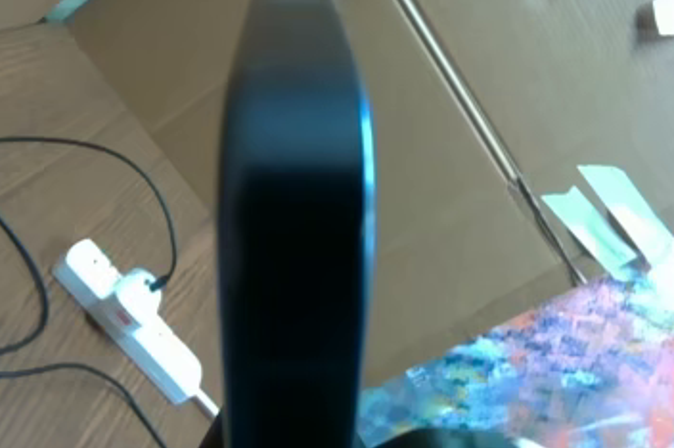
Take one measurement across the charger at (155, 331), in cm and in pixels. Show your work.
Actual size ≈ 20.2 cm
Opposite edges: (74, 245), (200, 379)
Apparent size = √((200 − 74)² + (379 − 245)²) = 184 px
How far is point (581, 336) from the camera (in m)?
1.071
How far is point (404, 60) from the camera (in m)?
0.917
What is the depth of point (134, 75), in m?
0.971
